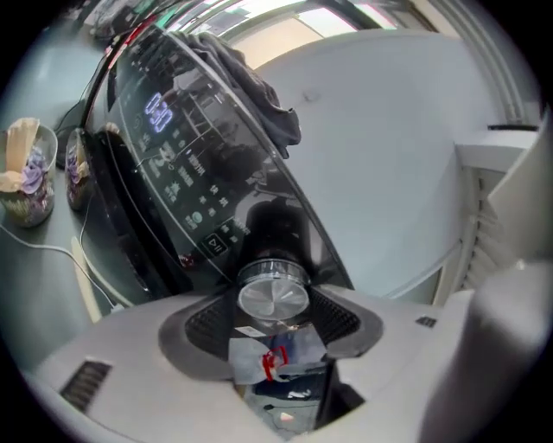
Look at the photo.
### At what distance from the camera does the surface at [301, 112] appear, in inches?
25.3 in

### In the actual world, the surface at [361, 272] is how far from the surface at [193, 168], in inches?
49.9 in

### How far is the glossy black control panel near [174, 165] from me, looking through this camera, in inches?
3.0 in

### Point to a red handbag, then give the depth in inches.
No red handbag in view, so I can't say.

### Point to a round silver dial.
[272, 290]

